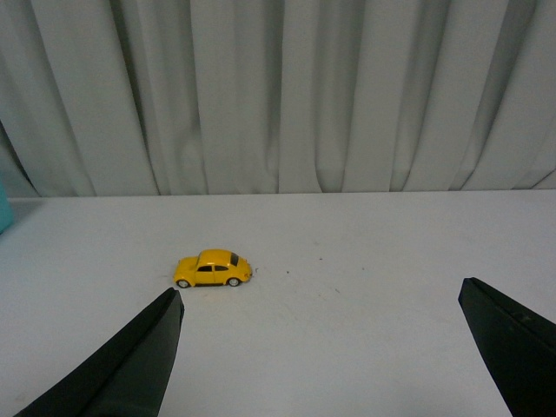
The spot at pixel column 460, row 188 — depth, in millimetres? 680
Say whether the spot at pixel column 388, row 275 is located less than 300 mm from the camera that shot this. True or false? False
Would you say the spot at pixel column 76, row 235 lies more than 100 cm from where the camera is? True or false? False
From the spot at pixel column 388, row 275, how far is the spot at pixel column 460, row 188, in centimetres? 30.3
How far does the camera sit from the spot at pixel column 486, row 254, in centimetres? 54.5
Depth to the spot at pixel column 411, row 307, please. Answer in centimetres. 44.7
